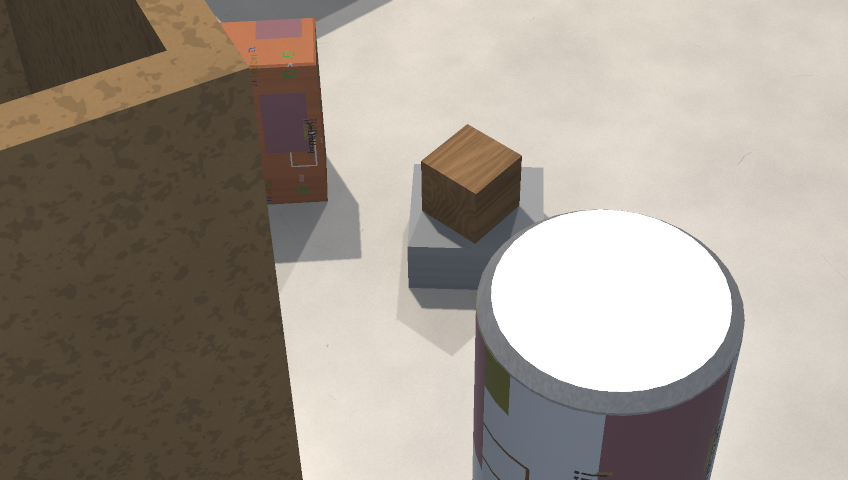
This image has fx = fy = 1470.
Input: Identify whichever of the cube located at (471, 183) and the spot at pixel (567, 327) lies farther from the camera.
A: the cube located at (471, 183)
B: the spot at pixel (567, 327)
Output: A
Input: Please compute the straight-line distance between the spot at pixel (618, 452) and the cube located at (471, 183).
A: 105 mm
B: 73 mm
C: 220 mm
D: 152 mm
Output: D
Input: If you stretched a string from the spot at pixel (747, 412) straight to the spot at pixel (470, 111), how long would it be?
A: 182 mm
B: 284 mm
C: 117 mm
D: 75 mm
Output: A
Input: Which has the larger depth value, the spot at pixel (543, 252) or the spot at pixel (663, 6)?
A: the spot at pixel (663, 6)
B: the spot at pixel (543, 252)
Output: A
